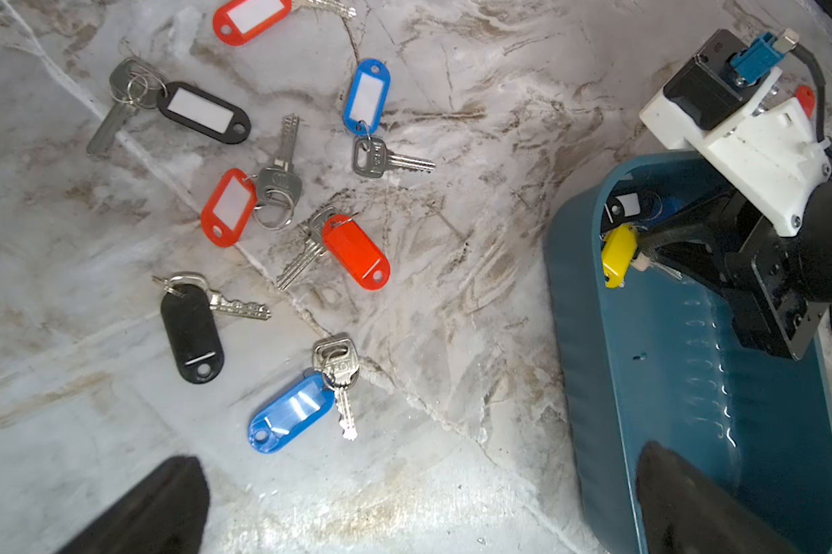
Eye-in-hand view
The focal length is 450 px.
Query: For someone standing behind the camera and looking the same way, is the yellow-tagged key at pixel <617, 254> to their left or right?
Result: Right
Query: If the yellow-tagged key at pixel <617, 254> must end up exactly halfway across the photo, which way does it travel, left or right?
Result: Left
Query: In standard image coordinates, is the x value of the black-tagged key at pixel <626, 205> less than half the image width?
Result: No
